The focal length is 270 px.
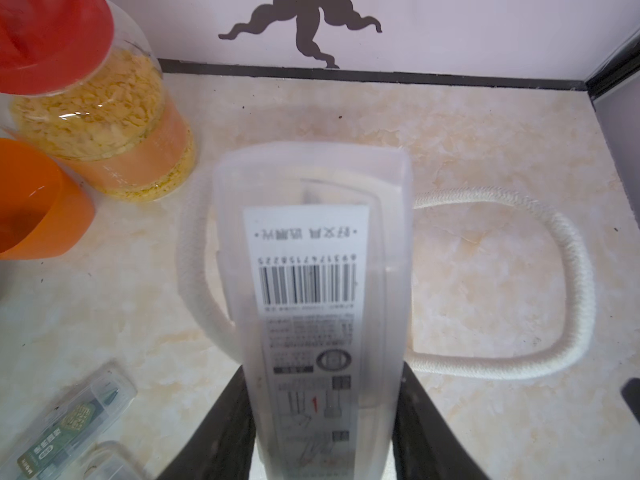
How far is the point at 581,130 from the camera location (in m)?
0.494

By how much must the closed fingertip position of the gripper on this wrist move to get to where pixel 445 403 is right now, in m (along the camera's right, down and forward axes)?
(0.162, 0.149, 0.258)

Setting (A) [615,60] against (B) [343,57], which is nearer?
(B) [343,57]

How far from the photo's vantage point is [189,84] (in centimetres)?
39.5

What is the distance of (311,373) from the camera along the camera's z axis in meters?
0.071

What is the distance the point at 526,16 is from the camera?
0.420 meters

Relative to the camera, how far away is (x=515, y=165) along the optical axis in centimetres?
45.3

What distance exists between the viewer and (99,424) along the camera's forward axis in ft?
0.922

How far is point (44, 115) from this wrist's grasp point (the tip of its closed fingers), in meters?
0.275

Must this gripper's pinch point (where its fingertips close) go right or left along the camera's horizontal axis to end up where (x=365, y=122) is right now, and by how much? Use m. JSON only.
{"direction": "right", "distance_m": 0.074}

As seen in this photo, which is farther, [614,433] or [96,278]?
[614,433]

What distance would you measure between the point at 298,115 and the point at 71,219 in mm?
314

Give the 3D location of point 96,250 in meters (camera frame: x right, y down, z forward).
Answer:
(-0.278, 0.012, 0.329)

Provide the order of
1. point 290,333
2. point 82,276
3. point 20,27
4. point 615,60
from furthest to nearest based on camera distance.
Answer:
point 615,60 > point 82,276 > point 20,27 > point 290,333

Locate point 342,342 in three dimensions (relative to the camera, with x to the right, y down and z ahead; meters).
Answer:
(0.005, 0.024, 0.067)

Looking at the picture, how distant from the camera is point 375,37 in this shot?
1.392 ft

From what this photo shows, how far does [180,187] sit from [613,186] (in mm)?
721

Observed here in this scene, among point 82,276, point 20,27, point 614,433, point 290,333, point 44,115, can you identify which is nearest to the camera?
point 290,333

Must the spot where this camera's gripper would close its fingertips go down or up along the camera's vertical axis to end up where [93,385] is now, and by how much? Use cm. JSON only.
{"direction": "down", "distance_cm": 9.9}

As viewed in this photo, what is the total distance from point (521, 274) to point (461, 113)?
0.873 feet

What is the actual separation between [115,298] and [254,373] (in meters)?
0.339

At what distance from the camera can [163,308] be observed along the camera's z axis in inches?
12.86

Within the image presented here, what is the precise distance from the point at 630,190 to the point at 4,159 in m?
0.939

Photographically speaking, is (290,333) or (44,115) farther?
(44,115)

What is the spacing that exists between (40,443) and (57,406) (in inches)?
1.22

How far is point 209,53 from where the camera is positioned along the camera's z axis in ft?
1.373

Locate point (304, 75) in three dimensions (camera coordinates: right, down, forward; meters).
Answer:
(-0.026, -0.259, 0.442)
